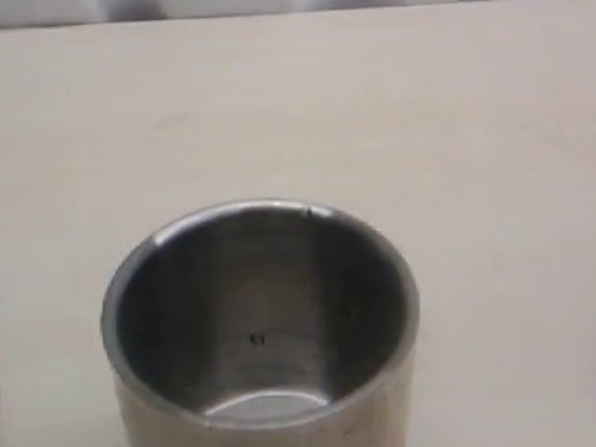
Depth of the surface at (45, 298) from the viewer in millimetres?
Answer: About 286 mm.
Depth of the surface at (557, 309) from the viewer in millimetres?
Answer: About 275 mm.
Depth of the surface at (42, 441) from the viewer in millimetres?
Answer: About 238 mm.
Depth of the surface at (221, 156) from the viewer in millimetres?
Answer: About 357 mm.
